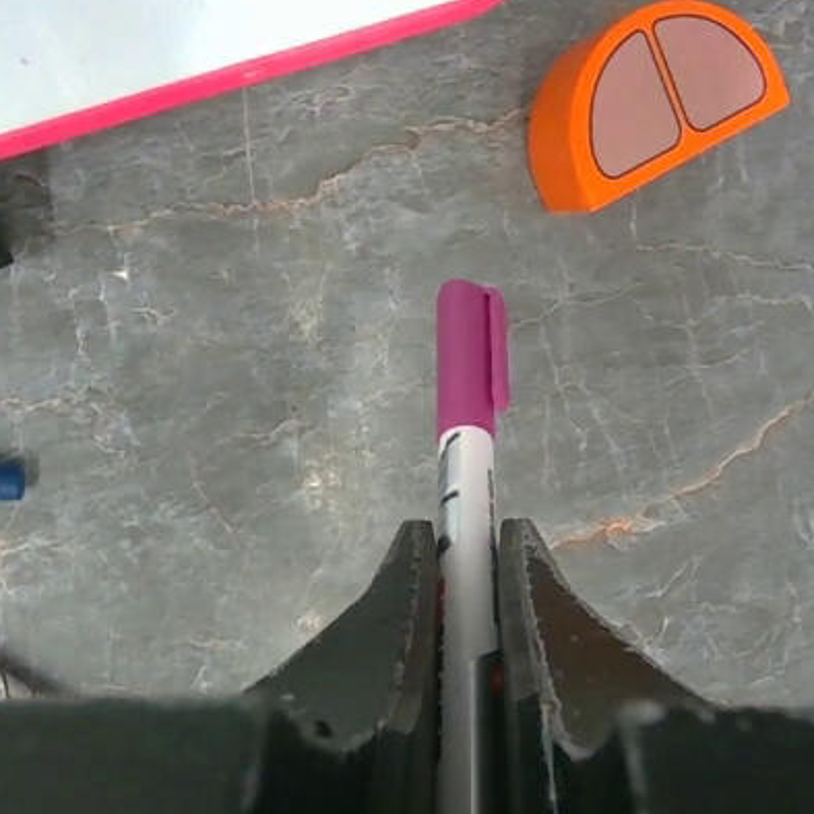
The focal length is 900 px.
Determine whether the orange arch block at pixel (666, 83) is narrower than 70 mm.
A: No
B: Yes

B

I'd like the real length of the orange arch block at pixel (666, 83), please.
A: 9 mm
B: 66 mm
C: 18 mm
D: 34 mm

B

